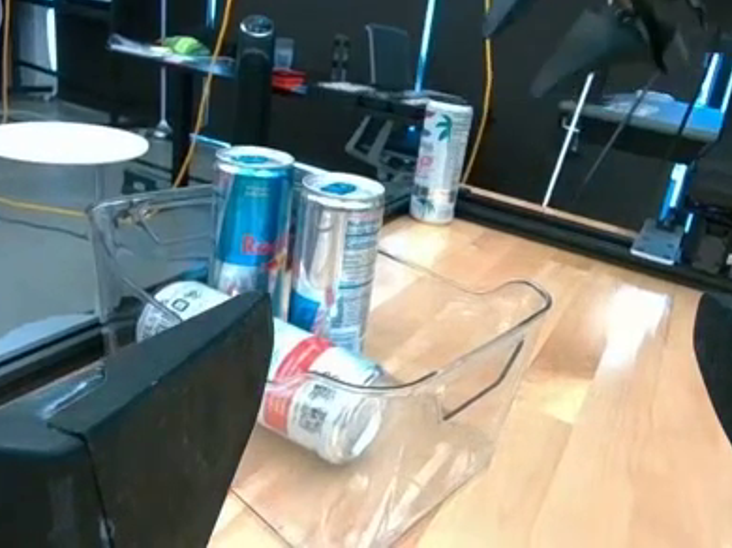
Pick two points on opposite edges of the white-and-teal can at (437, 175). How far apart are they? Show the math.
True size: about 14.9 cm
Edges: (429, 222), (450, 104)
Size in pixels = sqrt((450 - 429)^2 + (222 - 104)^2) = 120 px
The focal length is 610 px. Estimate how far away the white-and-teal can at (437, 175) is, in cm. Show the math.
Depth = focal length * true size / size in pixels = 610 * 14.9 / 120 = 75.7 cm
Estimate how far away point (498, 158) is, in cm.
278.2
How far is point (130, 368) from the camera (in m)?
0.074
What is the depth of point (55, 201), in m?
2.800
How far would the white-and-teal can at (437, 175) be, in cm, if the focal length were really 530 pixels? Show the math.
Depth = focal length * true size / size in pixels = 530 * 14.9 / 120 = 65.8 cm
